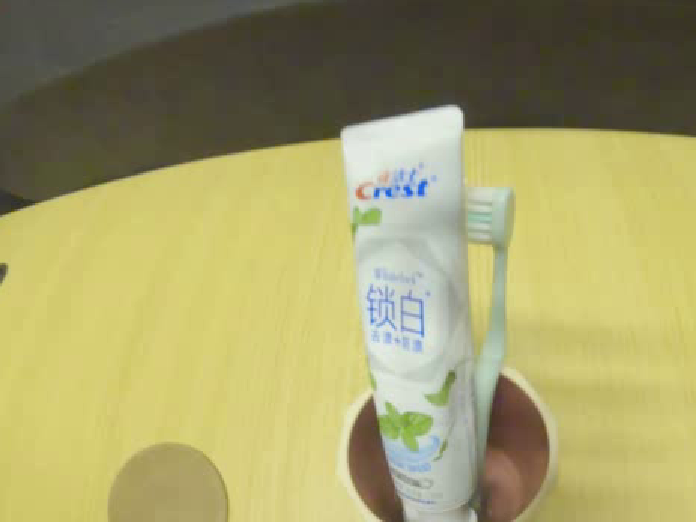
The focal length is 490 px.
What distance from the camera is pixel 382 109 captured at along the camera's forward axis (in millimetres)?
443

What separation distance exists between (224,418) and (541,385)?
0.656 feet

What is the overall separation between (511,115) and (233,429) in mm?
388

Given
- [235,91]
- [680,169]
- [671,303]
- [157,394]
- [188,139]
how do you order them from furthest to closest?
1. [188,139]
2. [235,91]
3. [680,169]
4. [157,394]
5. [671,303]

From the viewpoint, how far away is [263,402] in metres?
0.29

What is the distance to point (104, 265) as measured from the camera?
0.43 metres

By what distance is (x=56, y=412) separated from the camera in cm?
32.2

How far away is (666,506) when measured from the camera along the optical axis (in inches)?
7.25

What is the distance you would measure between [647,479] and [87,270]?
1.646 feet

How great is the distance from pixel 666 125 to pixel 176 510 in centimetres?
55.9

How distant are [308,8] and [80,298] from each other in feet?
1.13

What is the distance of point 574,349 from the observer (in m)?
0.27

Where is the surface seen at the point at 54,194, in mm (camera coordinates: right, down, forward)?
(-410, -126, 571)

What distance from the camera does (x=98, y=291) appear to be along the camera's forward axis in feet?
1.33

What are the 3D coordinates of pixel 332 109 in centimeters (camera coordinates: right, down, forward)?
(-2.0, -16.8, 44.8)

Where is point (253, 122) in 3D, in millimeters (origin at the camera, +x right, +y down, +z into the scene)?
(-101, -162, 469)

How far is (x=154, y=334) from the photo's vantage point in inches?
13.79

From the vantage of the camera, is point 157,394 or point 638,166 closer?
point 157,394

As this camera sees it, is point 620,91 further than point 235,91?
No

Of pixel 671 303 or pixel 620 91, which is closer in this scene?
pixel 671 303

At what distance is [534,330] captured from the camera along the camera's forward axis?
0.28m

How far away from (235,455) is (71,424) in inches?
6.16

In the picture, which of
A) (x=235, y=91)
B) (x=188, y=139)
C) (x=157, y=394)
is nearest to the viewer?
(x=157, y=394)
